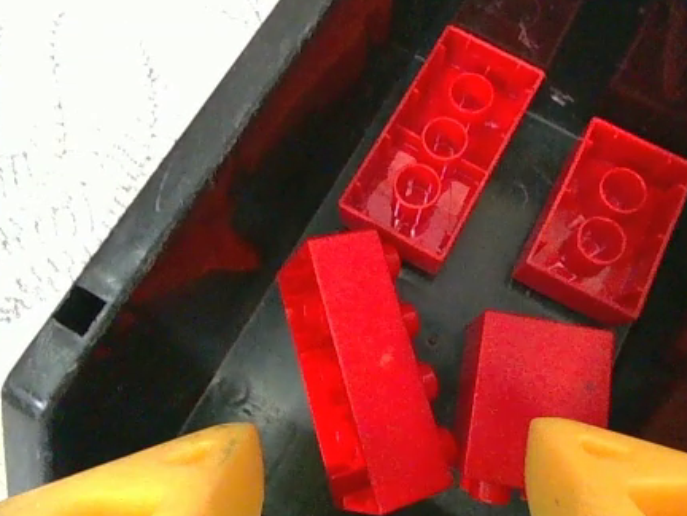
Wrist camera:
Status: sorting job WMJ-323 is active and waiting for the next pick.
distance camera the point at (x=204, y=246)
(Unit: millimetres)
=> 128mm
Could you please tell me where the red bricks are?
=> The red bricks are in the black bin.
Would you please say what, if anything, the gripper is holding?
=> It doesn't appear to be holding anything.
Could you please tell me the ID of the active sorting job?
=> WMJ-323
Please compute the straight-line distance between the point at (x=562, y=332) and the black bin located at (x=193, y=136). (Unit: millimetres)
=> 93mm
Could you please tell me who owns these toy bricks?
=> I can't tell from the photo.
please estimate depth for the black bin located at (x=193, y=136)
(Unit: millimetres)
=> 114mm
